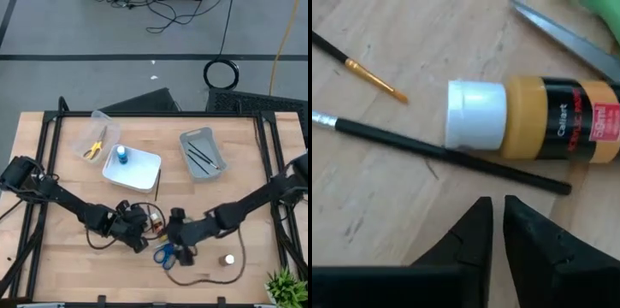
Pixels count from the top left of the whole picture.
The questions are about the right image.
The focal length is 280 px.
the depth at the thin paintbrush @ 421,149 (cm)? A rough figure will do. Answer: Maybe 12 cm.
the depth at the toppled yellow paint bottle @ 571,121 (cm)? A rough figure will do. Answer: Maybe 10 cm.
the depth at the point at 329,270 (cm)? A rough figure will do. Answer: Maybe 4 cm.
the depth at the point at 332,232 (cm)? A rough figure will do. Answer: Maybe 11 cm.
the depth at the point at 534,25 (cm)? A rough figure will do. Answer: Maybe 15 cm.
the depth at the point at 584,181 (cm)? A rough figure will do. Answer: Maybe 12 cm.
